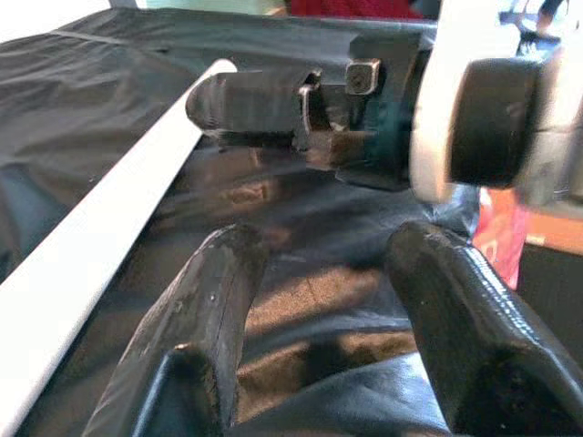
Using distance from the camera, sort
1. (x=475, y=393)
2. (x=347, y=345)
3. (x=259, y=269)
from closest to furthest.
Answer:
(x=475, y=393) → (x=259, y=269) → (x=347, y=345)

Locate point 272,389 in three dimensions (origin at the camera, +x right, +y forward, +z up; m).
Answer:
(-0.008, 0.135, -0.062)

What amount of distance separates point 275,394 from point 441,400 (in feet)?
0.246

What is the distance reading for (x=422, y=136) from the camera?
10.9 cm

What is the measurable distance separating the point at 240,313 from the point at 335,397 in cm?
6.7

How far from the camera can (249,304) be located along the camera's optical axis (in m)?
0.087

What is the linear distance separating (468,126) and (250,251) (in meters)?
0.073

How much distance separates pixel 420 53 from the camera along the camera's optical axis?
11.2 cm

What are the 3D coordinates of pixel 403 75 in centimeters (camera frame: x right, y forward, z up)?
(3.2, 11.1, 4.3)

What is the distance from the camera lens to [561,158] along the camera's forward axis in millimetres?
100

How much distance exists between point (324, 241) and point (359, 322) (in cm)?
5.3

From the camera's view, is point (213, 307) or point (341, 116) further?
point (341, 116)

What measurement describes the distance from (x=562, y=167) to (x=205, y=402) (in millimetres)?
106

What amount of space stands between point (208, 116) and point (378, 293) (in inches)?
4.20

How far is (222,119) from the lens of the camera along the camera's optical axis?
0.152 meters

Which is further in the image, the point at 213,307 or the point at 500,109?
the point at 500,109

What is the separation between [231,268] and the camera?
0.075m

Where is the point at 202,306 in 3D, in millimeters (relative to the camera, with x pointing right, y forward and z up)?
(-16, 65, -15)

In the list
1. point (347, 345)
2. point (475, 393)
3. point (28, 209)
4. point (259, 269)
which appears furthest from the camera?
point (28, 209)

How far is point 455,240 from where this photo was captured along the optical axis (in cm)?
7.9

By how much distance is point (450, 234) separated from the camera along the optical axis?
0.083 meters

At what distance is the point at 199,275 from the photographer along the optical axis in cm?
7.1
